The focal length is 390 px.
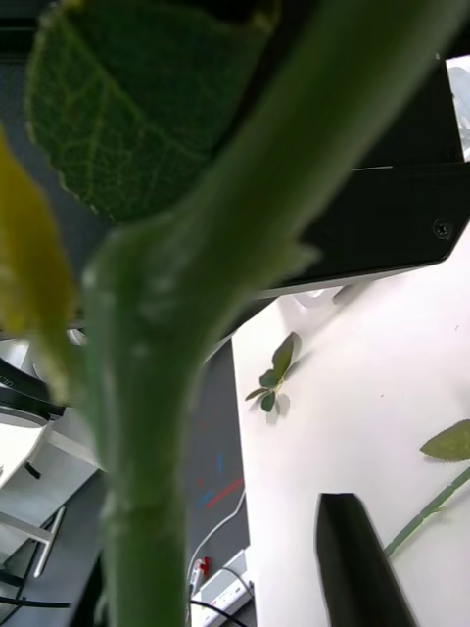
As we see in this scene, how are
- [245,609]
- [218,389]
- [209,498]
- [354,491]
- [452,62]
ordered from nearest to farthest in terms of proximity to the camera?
[354,491] < [452,62] < [245,609] < [209,498] < [218,389]

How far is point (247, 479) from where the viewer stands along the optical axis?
515 millimetres

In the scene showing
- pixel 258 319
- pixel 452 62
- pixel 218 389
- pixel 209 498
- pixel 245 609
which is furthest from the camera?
pixel 218 389

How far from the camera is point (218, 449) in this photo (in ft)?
6.742

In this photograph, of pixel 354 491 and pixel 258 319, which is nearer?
pixel 354 491

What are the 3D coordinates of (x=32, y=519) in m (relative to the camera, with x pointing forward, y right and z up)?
(3.367, -1.744, -1.813)

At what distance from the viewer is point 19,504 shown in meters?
3.226

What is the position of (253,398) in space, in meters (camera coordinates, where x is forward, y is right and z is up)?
(0.625, 0.037, -0.135)

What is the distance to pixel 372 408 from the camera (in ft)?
1.372

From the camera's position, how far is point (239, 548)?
1.502m

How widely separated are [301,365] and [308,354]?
0.069 ft

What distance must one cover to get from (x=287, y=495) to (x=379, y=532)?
13.0 cm

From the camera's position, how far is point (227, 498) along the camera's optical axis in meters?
1.754

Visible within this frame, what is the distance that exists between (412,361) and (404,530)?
17.1 cm

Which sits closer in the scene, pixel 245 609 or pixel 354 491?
pixel 354 491

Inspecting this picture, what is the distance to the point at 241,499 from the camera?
5.512 feet

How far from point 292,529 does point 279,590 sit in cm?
5.6

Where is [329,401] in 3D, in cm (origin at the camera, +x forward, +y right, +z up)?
(47.9, 12.4, -10.7)

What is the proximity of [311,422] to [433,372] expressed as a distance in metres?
0.160

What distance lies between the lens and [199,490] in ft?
6.461

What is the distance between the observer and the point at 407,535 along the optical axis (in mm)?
307

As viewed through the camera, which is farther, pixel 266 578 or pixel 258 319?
pixel 258 319

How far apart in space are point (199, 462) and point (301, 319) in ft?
5.621
